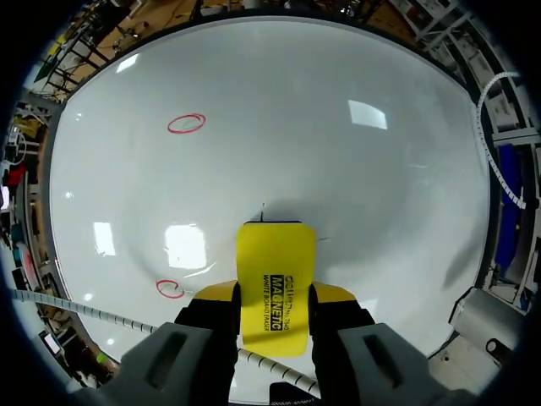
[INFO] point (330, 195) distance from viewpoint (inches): 5
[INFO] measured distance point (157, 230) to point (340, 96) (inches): 8
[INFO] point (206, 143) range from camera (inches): 5
